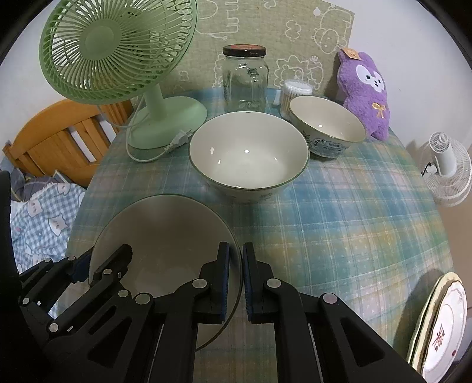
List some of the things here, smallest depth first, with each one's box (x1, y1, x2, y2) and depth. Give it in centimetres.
- glass jar: [222, 44, 268, 112]; 23.2 cm
- purple plush toy: [337, 50, 390, 141]; 24.7 cm
- cotton swab container: [280, 80, 314, 120]; 26.7 cm

